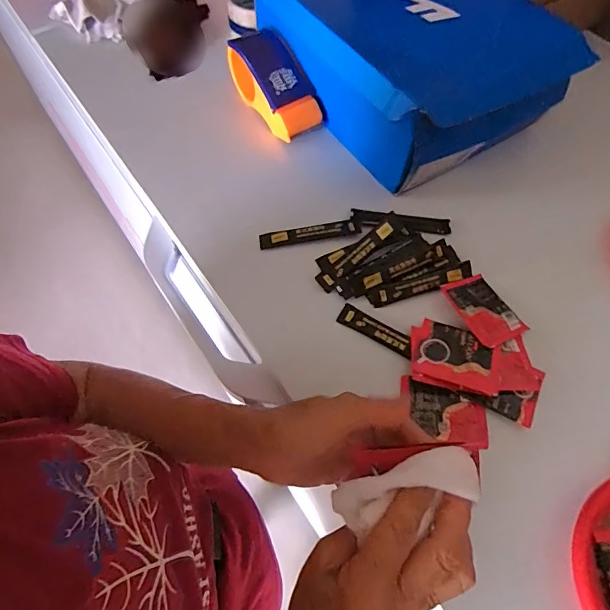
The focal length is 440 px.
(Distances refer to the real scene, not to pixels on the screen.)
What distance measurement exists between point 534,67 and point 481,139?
0.289 ft

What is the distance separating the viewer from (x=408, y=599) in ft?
0.811

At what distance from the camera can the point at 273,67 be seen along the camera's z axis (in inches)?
21.99

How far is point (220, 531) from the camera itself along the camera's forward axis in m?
0.414

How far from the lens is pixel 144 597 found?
26.6 centimetres

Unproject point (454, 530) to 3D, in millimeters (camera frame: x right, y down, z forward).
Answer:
(87, 131, 256)

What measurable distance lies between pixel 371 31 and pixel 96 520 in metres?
0.558

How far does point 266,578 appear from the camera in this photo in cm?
44.2

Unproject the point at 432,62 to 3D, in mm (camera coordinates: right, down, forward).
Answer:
(141, -270, 489)

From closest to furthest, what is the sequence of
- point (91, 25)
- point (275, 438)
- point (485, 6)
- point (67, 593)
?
point (67, 593) < point (275, 438) < point (485, 6) < point (91, 25)

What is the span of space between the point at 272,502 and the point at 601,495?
1.015 metres

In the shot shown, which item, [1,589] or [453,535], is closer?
[1,589]

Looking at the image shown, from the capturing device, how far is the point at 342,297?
0.467 metres

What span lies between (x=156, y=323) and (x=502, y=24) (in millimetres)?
1458

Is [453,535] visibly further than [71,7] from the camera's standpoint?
No

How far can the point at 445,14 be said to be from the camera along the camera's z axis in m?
0.519

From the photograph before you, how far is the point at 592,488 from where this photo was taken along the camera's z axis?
370 millimetres

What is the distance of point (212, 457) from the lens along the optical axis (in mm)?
333

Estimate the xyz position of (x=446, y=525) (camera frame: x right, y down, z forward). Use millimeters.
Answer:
(83, 129, 258)

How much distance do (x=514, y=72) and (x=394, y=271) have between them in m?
0.253

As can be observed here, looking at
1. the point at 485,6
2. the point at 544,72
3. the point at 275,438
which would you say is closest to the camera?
the point at 275,438

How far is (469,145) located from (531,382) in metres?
0.268

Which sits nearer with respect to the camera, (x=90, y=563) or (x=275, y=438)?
(x=90, y=563)
